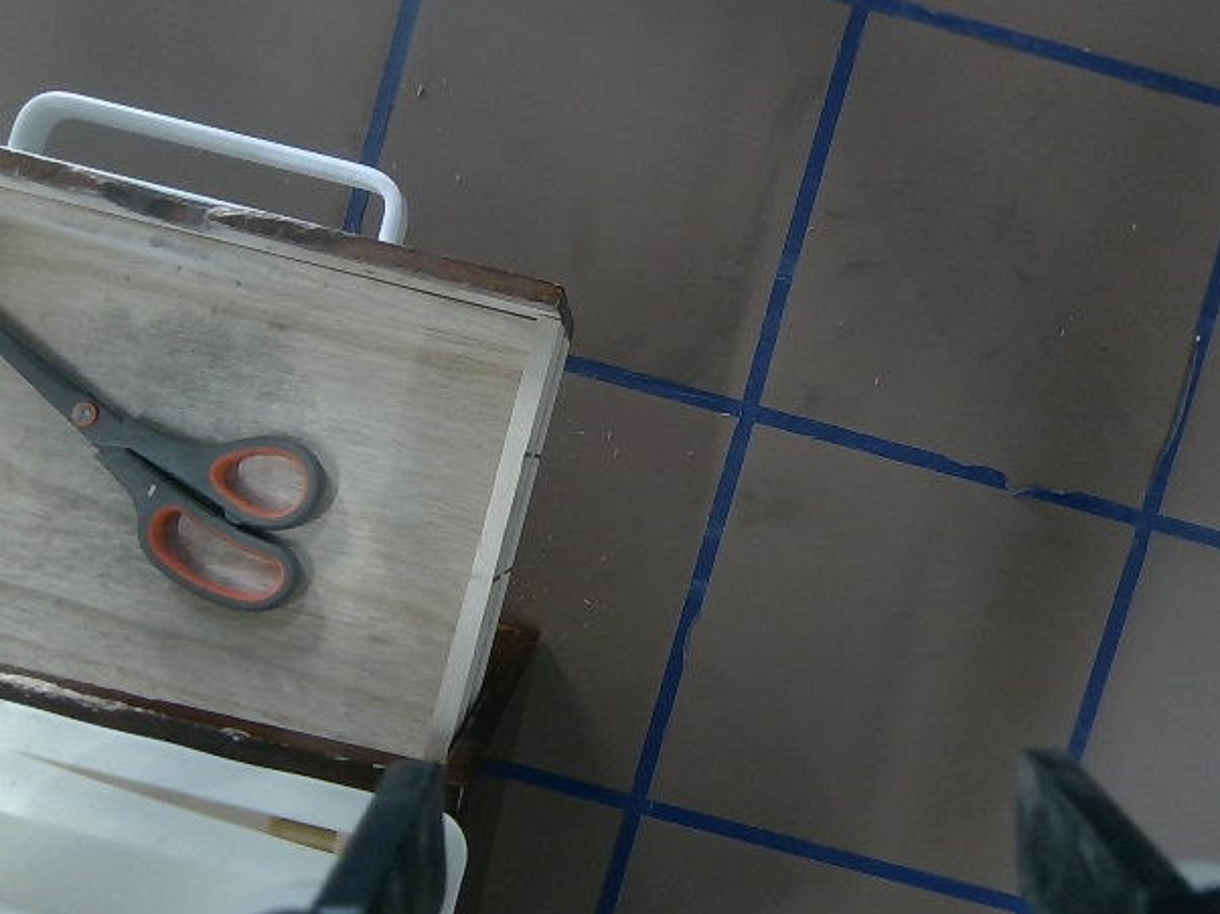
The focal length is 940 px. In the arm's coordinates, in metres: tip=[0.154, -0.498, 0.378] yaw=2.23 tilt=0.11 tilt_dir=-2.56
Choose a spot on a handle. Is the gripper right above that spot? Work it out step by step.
Handle: pixel (236, 568)
Where the gripper would land: (675, 542)
Offset right in the picture: about -0.196 m
Offset up in the picture: about 0.006 m, ignoring height (the point only appears below the landing spot because of the viewpoint)
Picture right, in the arm's axes = (cos(yaw), sin(yaw)) = (cos(2.23), sin(2.23)) = (-0.612, 0.790)
Picture up, in the arm's axes = (-sin(yaw), cos(yaw)) = (-0.790, -0.612)
Move = offset right * picture right + offset up * picture up = -0.196 * (-0.612, 0.790) + 0.006 * (-0.790, -0.612) = (0.115, -0.159) m
Target = tip + move = (0.154, -0.498) + (0.115, -0.159) = (0.269, -0.657) m
Length of the move = sqrt(0.115^2 + (-0.159)^2) = 0.196 m
Lined up (within 0.02 m)? 0.196 >= 0.02, so no
